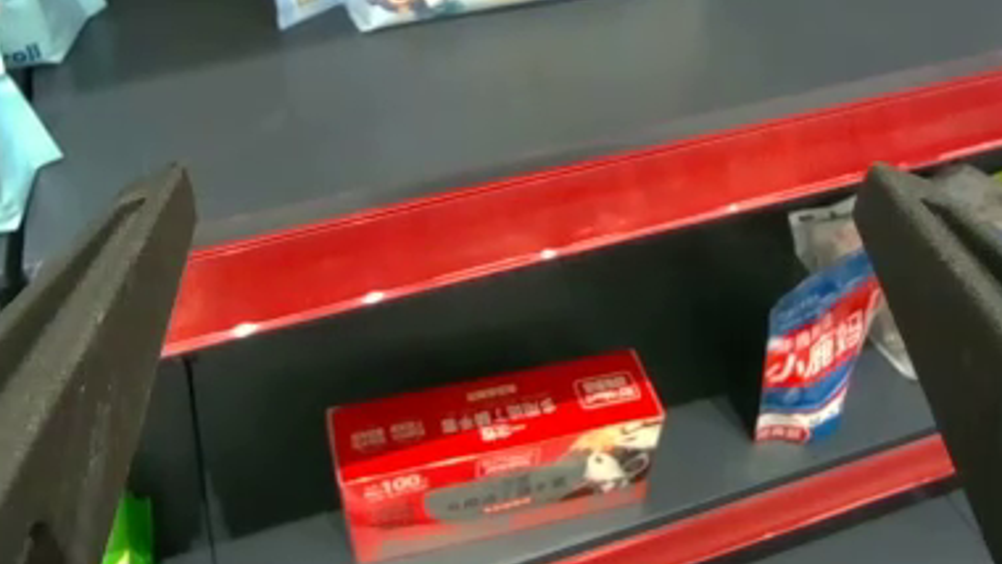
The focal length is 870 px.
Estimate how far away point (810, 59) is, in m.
0.43
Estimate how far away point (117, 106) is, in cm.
41.8
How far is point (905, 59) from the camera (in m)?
0.43
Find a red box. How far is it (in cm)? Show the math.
Pixel: (494, 454)
Endpoints: (342, 487), (660, 424)
Size in pixels = √((660 - 342)² + (487 - 424)²) = 324 px
Real size ≈ 23.4 cm
Distance = focal length × real size / size in pixels = 870 × 23.4 / 324 = 62.8 cm
